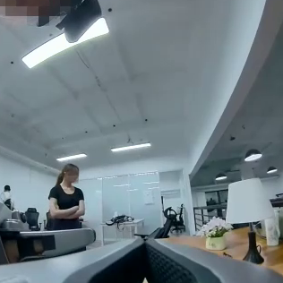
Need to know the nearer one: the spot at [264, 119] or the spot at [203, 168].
spot at [264, 119]
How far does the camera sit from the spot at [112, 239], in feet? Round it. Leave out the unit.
10
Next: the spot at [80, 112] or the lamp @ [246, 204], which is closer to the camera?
lamp @ [246, 204]
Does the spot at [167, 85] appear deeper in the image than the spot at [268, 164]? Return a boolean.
False
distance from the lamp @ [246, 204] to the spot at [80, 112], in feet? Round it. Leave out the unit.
14
